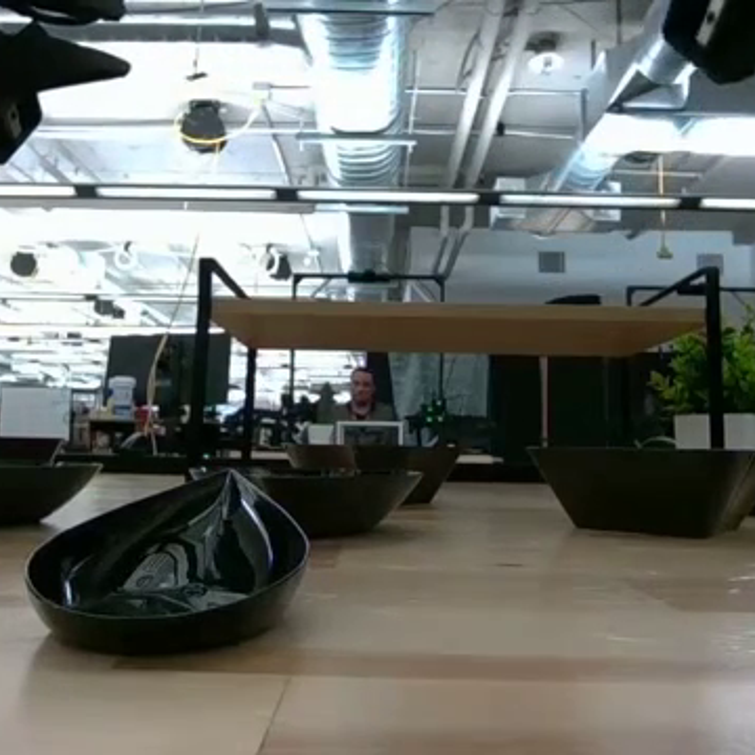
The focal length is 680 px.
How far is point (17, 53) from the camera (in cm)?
37.1
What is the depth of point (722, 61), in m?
0.358
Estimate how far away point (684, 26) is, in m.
0.382
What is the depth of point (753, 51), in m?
0.345
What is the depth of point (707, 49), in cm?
36.4
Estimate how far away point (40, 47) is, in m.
0.375
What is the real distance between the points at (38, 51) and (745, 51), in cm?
37.1
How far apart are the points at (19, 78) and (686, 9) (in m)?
0.366
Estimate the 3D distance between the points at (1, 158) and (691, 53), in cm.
39.9
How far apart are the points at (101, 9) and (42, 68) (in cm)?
5.2
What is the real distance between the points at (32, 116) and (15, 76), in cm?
8.1
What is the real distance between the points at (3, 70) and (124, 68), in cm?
6.2
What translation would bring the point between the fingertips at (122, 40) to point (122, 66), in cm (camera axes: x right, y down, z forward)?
-0.4, 0.8, 1.1
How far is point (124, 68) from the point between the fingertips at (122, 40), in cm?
1.5
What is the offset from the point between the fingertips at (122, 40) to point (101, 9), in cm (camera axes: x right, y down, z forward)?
-0.3, -0.5, -2.1
